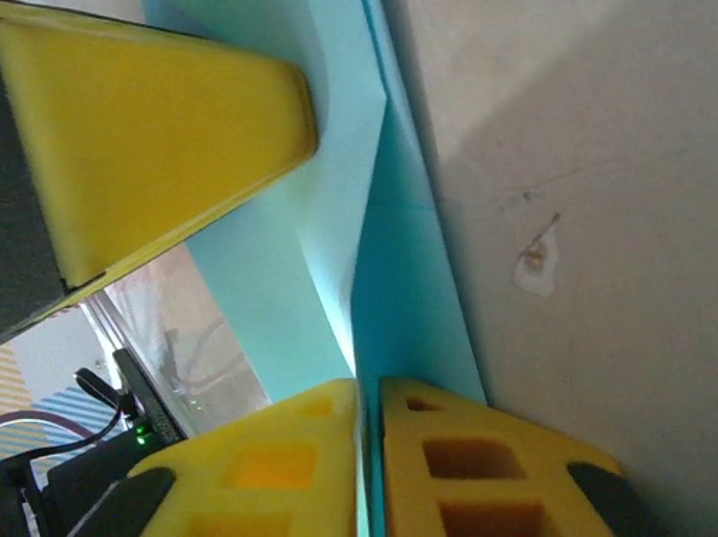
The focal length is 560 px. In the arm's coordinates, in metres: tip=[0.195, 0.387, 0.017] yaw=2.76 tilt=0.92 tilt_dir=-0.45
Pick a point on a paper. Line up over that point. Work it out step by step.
Paper: at (403, 267)
Where the gripper would land: (401, 390)
Offset right in the image ≈ 0.004 m
Offset up in the image ≈ 0.027 m
Image right, in the arm's axes = (cos(yaw), sin(yaw)) = (cos(2.76), sin(2.76)) = (-0.928, 0.372)
Image up, in the arm's axes = (-sin(yaw), cos(yaw)) = (-0.372, -0.928)
Move = offset right × image right + offset up × image up = 0.004 × (-0.928, 0.372) + 0.027 × (-0.372, -0.928) = (-0.014, -0.024) m
Target = tip + move = (0.195, 0.387) + (-0.014, -0.024) = (0.181, 0.363) m
Length of the move = √((-0.014)² + (-0.024)²) = 0.028 m
Lined up before moving (within 0.02 m)? 0.028 ≥ 0.02, so no
